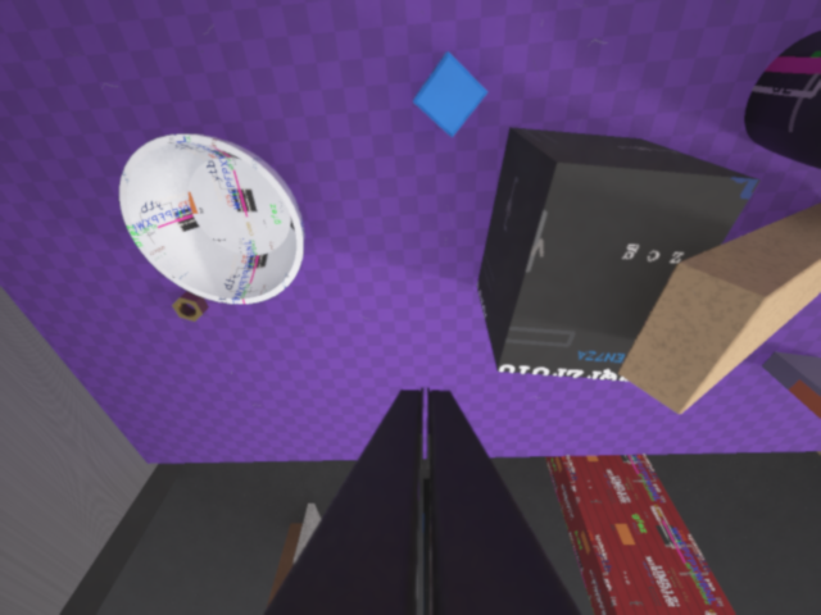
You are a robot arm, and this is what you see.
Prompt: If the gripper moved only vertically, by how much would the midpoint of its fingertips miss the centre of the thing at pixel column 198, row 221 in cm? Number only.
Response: 10.1

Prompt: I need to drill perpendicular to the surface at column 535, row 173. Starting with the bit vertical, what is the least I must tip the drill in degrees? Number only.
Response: 90

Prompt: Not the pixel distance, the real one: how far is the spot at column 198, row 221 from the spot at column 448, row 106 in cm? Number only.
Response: 14.5

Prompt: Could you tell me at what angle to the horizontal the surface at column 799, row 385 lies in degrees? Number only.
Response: 90

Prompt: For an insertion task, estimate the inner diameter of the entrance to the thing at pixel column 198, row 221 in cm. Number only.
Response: 7.7

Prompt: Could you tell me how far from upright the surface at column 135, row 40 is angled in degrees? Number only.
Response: 90

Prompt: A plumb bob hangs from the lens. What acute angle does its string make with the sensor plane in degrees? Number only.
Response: 56

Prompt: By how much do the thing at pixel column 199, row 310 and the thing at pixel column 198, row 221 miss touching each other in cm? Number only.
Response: 3.3

